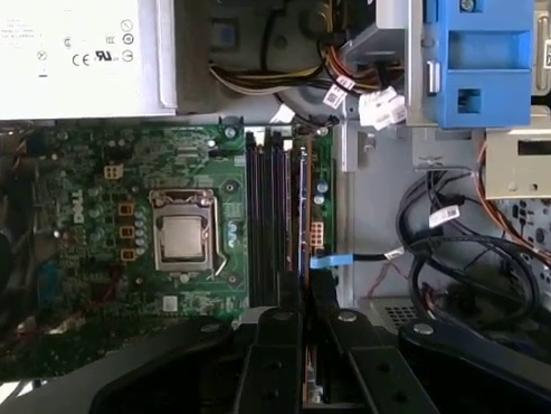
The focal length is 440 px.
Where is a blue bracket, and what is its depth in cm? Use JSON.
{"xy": [482, 0], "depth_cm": 19.1}
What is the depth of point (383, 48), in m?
0.266
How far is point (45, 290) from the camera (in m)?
0.348
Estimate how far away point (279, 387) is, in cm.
8.0
